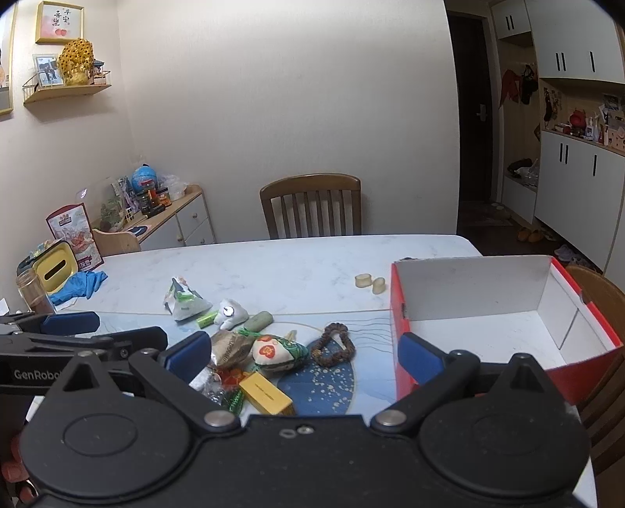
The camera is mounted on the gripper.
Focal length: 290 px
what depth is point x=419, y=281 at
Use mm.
It's roughly 401 mm from the lens.
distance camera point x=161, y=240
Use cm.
Its depth is about 101.5 cm.
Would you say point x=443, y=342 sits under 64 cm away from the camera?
yes
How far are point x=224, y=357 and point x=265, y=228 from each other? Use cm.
About 116.4 cm.
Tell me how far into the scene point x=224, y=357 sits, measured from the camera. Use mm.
360 mm from the camera.
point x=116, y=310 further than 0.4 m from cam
yes
